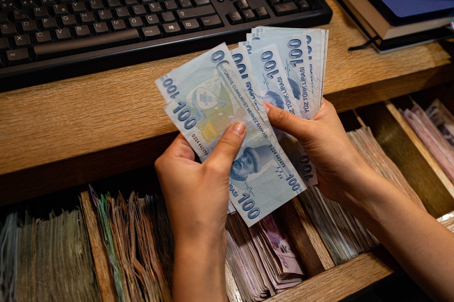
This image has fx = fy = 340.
distance from camera to the shift key at <195, 12> = 38.8 cm
the blue banknote at <255, 151> maximum length = 15.3 cm
distance camera to the blue banknote at <255, 151> = 34.9 cm
the stack of banknotes at <242, 100> real width = 15.6 cm
